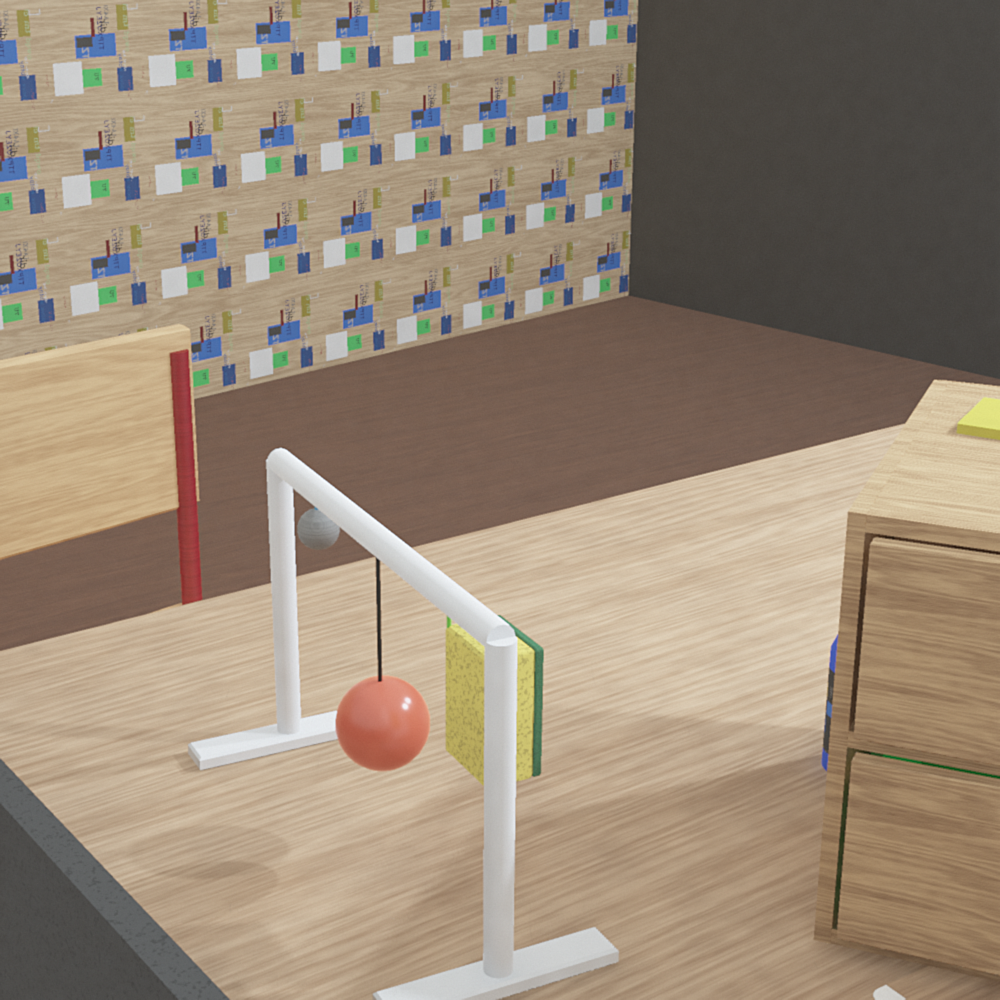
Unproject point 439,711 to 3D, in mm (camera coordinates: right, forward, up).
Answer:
(-51, 1474, -178)

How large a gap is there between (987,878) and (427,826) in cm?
41.3

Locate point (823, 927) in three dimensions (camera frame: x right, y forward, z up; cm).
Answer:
(21.3, 115.7, -28.2)

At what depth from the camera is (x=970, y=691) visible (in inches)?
41.49

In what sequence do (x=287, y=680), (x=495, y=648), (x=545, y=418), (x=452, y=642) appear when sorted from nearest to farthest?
(x=495, y=648), (x=452, y=642), (x=287, y=680), (x=545, y=418)

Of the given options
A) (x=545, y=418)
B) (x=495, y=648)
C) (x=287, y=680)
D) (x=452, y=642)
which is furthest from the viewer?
(x=545, y=418)

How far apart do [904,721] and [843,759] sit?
0.182 ft

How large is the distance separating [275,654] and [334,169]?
12.664 feet

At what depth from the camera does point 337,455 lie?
14.665 ft

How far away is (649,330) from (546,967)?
467.7 cm

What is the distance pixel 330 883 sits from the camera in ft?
4.02

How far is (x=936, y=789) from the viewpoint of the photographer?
108.3 cm

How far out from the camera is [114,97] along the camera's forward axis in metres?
4.51

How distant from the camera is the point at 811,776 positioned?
137.3cm

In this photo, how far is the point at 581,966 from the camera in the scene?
1123 mm

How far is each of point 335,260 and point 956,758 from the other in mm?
4245

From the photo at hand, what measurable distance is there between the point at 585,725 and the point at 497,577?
0.33 m

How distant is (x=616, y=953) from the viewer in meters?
1.13

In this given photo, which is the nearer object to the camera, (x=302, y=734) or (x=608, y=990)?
(x=608, y=990)

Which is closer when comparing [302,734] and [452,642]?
[452,642]

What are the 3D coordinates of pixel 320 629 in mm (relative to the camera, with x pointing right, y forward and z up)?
(-167, 1629, -120)

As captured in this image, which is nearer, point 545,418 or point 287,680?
point 287,680

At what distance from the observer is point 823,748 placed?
1384 mm
